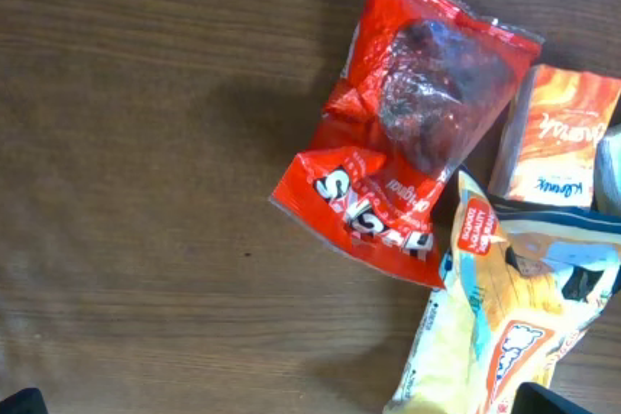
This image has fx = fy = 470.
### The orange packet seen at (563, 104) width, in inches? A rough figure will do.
I'd estimate 2 in.

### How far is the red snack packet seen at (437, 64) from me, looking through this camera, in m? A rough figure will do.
0.24 m.

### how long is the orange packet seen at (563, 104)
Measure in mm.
Around 72 mm, longest side.

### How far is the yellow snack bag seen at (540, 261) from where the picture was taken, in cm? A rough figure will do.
It's about 24 cm away.

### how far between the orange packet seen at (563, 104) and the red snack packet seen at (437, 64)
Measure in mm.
Estimated: 76 mm.

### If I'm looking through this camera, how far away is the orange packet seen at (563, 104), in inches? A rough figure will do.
The depth is 10 in.

